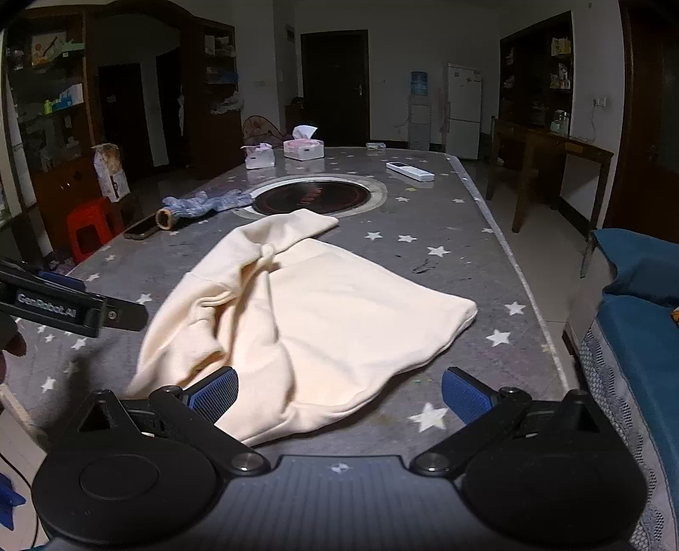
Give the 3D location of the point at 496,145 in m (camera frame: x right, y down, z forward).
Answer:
(1.397, -1.318, 2.332)

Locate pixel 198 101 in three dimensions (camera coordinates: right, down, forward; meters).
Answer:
(-1.741, -2.397, 3.108)

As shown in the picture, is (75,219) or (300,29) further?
(300,29)

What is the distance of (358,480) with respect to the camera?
51 millimetres

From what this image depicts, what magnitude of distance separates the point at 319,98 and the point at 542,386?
16.941 feet

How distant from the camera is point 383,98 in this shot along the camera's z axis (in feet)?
13.698

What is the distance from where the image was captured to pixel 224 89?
3402 mm

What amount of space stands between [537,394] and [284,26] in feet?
16.909

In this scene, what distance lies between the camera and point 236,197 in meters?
0.608

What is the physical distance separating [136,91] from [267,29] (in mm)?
2238

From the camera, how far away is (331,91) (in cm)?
421.3

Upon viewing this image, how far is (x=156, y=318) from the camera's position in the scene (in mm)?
240

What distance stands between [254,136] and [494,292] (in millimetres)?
4435

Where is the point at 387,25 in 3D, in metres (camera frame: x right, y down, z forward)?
(0.735, -4.058, 3.432)

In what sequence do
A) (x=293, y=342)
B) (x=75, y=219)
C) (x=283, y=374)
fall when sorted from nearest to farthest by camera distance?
(x=283, y=374) < (x=293, y=342) < (x=75, y=219)

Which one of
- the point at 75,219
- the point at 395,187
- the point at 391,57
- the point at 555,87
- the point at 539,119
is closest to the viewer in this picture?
the point at 395,187

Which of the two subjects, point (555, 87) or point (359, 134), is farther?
point (359, 134)

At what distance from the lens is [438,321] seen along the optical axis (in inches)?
10.73

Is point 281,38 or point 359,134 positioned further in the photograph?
point 359,134

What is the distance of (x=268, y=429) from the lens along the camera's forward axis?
0.607 feet

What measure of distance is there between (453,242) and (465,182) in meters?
0.380

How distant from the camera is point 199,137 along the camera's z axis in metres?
3.379

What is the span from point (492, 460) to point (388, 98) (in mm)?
5171
